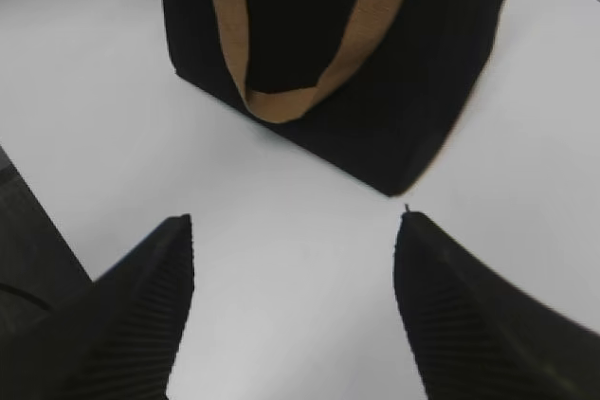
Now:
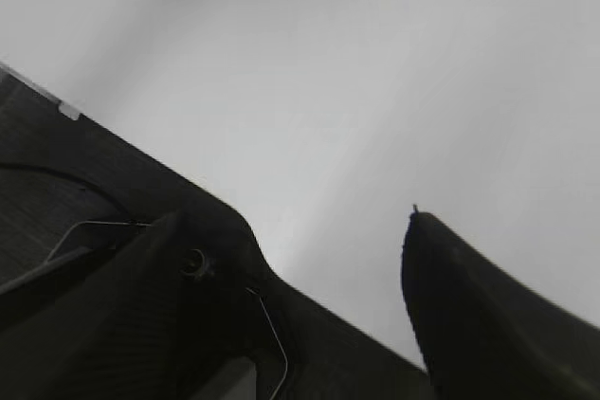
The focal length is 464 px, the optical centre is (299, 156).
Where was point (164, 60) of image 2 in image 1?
hidden
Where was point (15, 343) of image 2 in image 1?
on the gripper
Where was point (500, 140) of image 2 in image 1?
out of view
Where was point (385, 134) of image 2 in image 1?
out of view
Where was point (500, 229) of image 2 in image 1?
out of view
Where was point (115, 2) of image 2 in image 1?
[165, 184]
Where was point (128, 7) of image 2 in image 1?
[175, 193]
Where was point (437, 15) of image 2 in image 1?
hidden
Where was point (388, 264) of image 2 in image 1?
out of view
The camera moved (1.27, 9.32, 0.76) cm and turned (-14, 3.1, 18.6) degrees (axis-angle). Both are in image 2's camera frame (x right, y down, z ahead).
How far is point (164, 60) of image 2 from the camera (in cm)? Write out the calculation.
Same point in image 1: hidden, so can't triangulate
Estimated depth ≈ 35.9 cm
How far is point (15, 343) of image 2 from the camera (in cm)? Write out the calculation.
Same point in image 1: it moves with the camera, so can't triangulate
Estimated depth ≈ 6.7 cm
